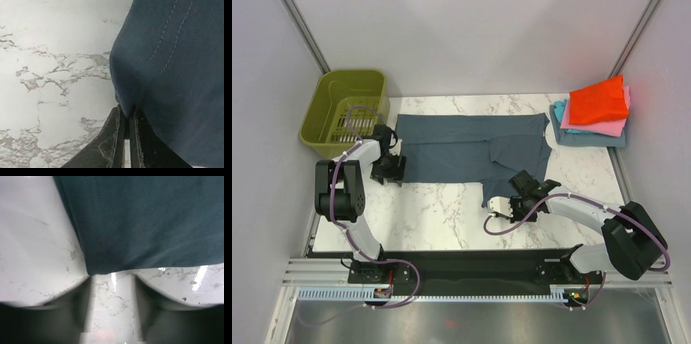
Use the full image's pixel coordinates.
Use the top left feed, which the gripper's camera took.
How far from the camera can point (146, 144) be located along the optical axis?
100mm

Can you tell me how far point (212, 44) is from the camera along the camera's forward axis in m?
0.133

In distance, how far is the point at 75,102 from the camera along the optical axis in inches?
5.96

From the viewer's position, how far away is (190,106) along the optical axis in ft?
0.496

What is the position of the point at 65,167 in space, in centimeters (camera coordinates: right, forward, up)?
(-1.2, 8.6, -2.2)

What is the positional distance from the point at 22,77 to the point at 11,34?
0.80 inches

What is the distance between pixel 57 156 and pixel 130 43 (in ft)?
0.245

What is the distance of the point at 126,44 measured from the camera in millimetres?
133

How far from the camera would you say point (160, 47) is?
134 millimetres

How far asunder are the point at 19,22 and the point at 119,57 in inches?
1.64

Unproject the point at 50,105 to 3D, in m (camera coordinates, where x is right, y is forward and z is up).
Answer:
(-0.028, 0.152, -0.010)

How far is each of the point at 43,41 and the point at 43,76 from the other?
0.056 feet

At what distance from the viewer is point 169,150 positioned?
0.096 meters

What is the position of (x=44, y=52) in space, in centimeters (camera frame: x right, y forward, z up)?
(-2.7, 13.6, 1.3)

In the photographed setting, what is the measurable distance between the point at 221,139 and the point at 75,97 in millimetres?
78

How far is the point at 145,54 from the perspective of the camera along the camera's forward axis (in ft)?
0.445

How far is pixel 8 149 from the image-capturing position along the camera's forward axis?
6.59 inches
